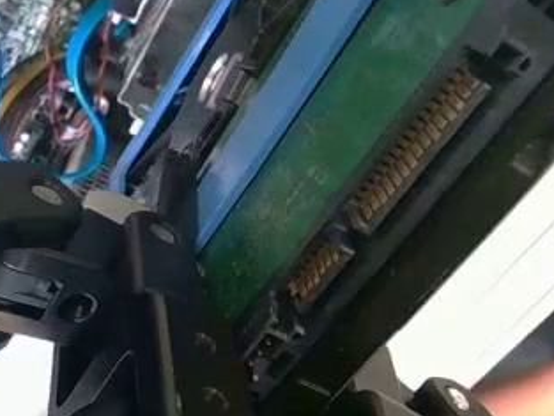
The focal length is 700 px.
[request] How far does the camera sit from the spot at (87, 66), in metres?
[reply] That's 0.314 metres.
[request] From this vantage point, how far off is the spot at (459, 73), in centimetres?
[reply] The spot at (459, 73) sits about 9.4 centimetres away.
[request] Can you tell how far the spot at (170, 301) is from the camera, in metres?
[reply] Close to 0.096 metres.
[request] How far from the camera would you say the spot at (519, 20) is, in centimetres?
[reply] Maybe 8.9 centimetres.
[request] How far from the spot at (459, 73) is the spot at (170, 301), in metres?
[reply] Just about 0.048 metres.
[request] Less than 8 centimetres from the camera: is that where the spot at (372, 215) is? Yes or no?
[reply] no
